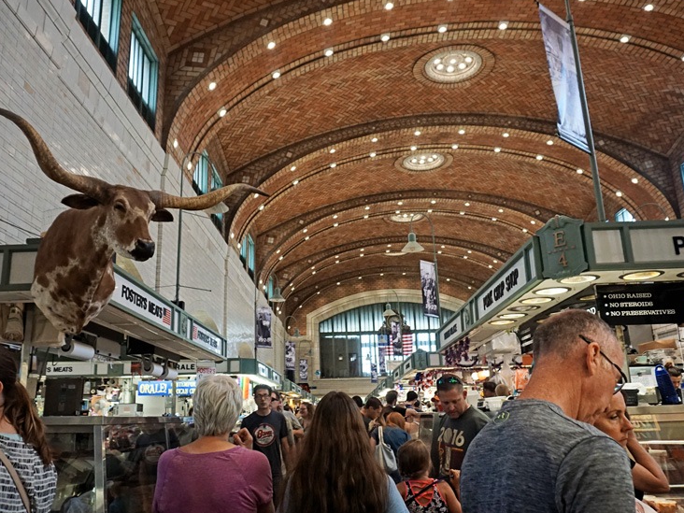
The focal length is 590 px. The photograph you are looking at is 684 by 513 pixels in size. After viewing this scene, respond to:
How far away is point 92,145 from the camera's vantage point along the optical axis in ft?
26.0

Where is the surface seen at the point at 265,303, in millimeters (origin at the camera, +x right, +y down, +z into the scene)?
(-3390, 2063, 26060)

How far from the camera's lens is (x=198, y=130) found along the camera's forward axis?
42.9ft

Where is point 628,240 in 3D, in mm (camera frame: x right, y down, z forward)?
(2244, -128, 4768)

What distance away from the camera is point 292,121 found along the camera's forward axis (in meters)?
16.4

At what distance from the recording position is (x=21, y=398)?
177 cm

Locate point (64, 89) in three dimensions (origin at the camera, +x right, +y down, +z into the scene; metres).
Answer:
(-3.43, -2.06, 7.05)

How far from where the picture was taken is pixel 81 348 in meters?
5.29

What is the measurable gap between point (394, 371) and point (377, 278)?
10.9 m

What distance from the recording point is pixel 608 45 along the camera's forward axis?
41.5ft

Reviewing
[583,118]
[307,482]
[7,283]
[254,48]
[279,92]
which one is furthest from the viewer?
[279,92]

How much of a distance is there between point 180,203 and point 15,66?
144 inches

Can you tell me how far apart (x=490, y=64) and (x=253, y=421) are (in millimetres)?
12118

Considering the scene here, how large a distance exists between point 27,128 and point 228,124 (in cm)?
1308

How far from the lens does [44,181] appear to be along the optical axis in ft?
21.1

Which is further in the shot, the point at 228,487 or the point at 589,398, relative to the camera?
the point at 228,487

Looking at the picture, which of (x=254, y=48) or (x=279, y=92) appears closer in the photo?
(x=254, y=48)

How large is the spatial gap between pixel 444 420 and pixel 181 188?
360 inches

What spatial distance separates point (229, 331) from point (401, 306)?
25.5 metres

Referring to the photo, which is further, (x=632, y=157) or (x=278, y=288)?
(x=278, y=288)

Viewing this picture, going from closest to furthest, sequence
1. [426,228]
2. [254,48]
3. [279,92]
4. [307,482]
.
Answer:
[307,482]
[254,48]
[279,92]
[426,228]

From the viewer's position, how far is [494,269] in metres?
31.2

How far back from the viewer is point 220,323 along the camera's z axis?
54.6ft
